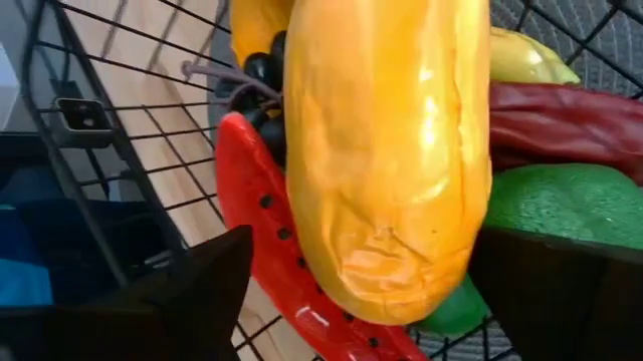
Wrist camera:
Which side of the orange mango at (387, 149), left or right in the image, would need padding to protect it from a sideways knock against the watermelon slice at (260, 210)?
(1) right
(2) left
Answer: 2
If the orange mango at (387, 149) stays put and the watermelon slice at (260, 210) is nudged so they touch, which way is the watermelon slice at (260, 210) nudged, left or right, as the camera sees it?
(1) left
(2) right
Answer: 2
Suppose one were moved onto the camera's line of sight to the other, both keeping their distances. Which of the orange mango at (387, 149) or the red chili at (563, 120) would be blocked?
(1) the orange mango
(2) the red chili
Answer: 2
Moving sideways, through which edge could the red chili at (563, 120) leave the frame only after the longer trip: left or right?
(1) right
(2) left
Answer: 2
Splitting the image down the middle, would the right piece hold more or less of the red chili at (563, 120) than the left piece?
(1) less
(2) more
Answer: 2
